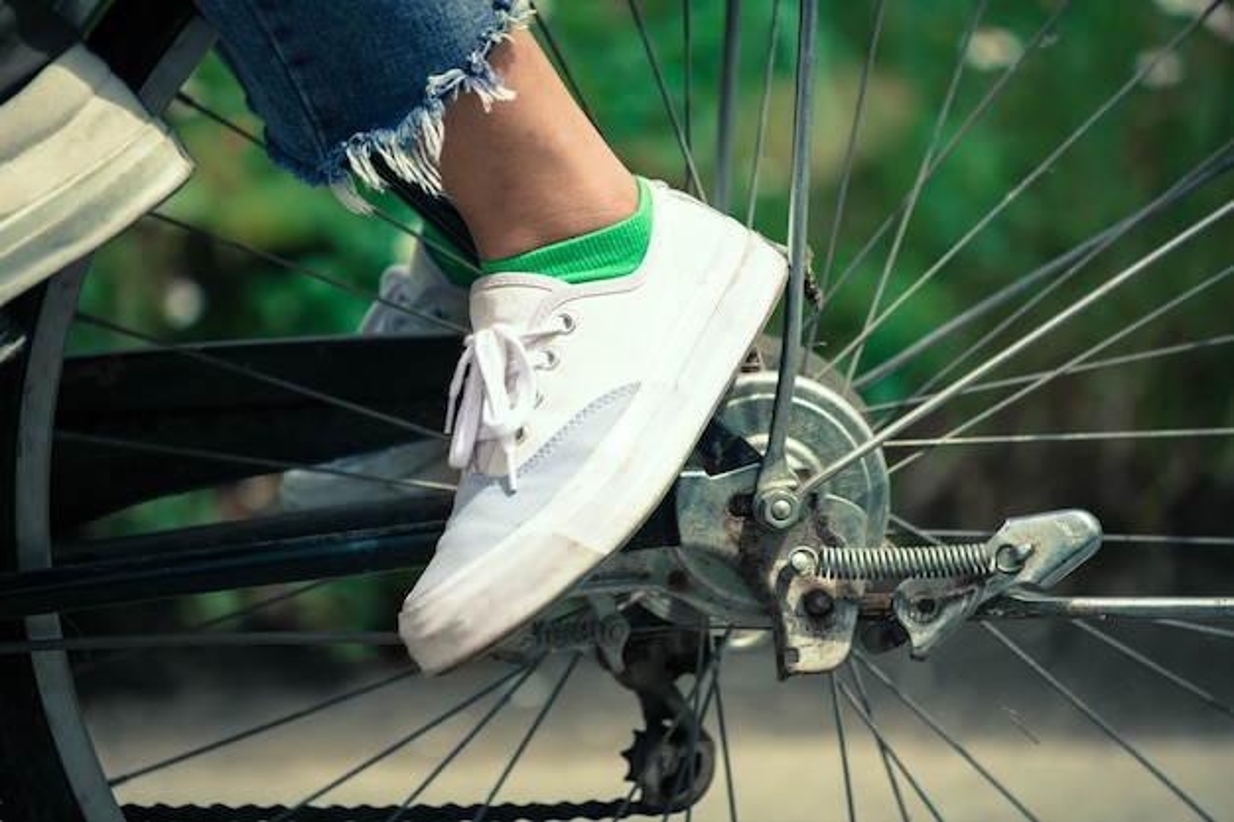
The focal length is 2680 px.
Query: What's the distance to the green sock at (588, 251) from the camera position? Reply in plain English.
Result: About 1.25 meters from the camera.
Query: What's the distance to the shoelace at (495, 391) from the camera position? Reply in plain English.
Result: About 1.24 meters from the camera.
Query: What's the distance to the white shoe sole at (604, 479) from the camera position? Reply in plain English.
Result: About 1.22 meters from the camera.
Query: What's the distance to the white sneaker at (580, 420) from the camera position? Reply in plain English.
Result: About 1.24 meters from the camera.
Query: What's the distance to the metal spring at (905, 562) from the camera position? Reply in plain English.
Result: About 1.29 meters from the camera.
Query: What's the distance to the point at (328, 403) from the camera position? Reply in plain English.
Result: About 1.51 meters from the camera.
Query: What's the depth of the point at (186, 414) in this frame? Reply in plain English.
Result: Roughly 1.50 meters.
Query: distance camera the point at (326, 158)
Reply in plain English.
Result: Close to 1.21 meters.
